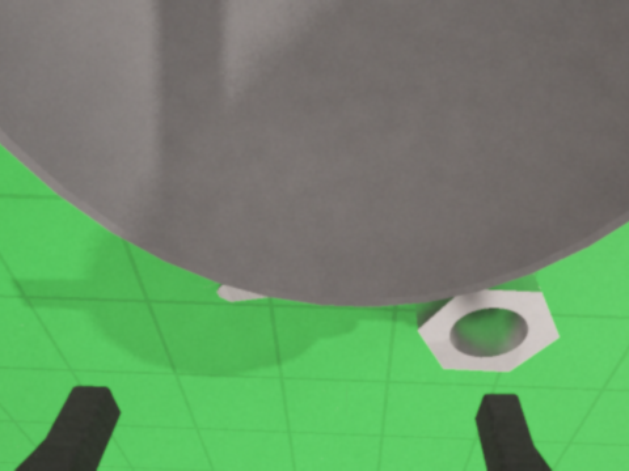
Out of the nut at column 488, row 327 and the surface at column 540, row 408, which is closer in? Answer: The nut at column 488, row 327
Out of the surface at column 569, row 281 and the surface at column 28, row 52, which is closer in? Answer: The surface at column 28, row 52
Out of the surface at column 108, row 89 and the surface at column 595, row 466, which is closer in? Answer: The surface at column 108, row 89
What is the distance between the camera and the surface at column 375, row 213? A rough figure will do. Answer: 0.12 m
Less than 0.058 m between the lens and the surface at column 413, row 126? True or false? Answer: False
